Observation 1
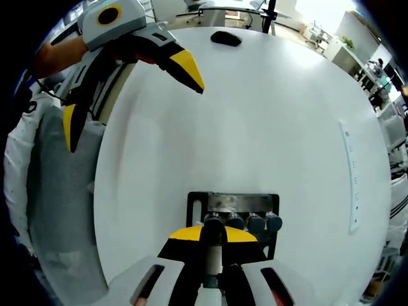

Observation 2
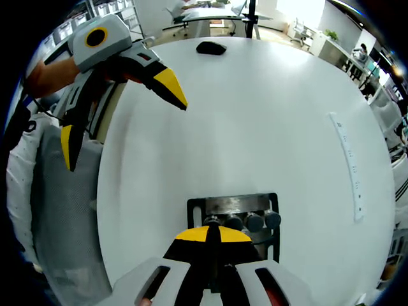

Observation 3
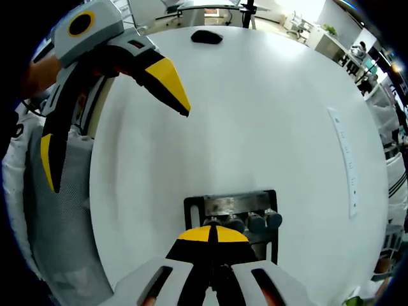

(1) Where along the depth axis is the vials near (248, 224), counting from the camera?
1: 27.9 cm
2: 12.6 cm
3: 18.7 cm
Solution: 2
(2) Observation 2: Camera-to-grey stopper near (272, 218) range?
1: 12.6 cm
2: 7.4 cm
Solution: 1
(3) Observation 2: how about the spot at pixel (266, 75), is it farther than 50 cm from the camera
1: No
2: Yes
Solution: 1
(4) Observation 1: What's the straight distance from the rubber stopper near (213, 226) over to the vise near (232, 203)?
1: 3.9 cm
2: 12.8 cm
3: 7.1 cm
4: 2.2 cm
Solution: 1
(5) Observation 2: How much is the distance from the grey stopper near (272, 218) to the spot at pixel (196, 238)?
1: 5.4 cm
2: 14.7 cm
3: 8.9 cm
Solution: 3
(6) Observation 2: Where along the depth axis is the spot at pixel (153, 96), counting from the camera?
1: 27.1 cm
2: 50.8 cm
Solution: 1
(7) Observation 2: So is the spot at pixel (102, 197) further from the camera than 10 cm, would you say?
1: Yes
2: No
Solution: 1
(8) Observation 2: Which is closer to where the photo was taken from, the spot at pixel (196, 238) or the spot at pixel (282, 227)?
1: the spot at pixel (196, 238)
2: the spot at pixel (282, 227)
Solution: 1
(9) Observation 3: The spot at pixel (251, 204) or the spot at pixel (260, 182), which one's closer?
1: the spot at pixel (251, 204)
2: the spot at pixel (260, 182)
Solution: 1
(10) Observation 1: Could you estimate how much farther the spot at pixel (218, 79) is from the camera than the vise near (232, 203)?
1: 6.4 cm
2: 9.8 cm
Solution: 2
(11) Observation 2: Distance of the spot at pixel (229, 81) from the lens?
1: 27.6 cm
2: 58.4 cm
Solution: 1
